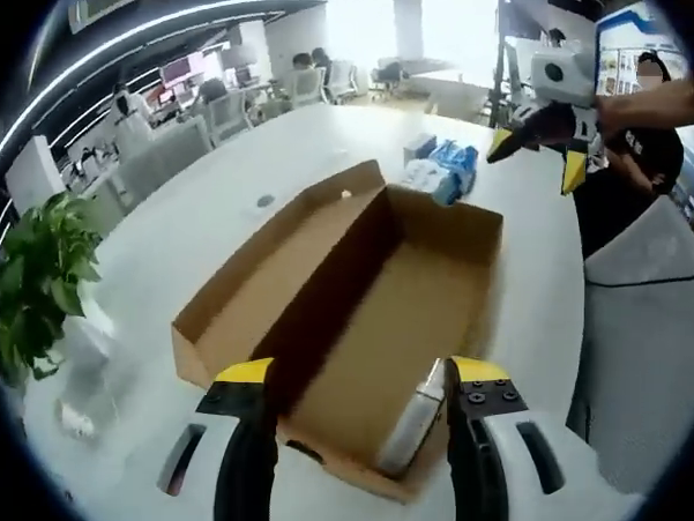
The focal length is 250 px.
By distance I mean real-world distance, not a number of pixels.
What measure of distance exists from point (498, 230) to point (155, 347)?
0.506 meters

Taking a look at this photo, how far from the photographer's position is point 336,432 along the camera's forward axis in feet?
0.632

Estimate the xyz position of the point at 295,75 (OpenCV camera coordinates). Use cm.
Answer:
(-59.8, -204.1, 210.1)

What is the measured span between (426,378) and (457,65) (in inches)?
187.93

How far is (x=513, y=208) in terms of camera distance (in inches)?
14.65

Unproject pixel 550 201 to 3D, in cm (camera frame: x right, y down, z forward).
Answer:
(43.1, -12.5, 37.6)

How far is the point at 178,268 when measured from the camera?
0.380m

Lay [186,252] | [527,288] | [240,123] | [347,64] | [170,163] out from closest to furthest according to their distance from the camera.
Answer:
1. [527,288]
2. [186,252]
3. [170,163]
4. [240,123]
5. [347,64]

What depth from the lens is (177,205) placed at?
0.555m

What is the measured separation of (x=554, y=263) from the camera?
28.0 cm

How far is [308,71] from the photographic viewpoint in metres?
2.112

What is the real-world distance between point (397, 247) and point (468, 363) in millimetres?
248

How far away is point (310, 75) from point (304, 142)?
7.523 ft

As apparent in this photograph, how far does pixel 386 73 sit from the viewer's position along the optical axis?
3539 mm

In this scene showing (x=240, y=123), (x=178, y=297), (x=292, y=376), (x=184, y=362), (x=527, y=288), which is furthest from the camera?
(x=240, y=123)

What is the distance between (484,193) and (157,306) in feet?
2.094

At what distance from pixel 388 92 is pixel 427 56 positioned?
109.9 cm

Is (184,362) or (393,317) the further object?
(393,317)

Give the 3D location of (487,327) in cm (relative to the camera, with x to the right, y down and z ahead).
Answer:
(16.4, 7.9, 24.5)

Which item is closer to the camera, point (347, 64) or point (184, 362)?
point (184, 362)

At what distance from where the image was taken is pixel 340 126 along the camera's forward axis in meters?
0.739

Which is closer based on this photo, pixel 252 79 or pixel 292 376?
pixel 292 376

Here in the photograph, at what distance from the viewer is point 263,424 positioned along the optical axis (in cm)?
6.6
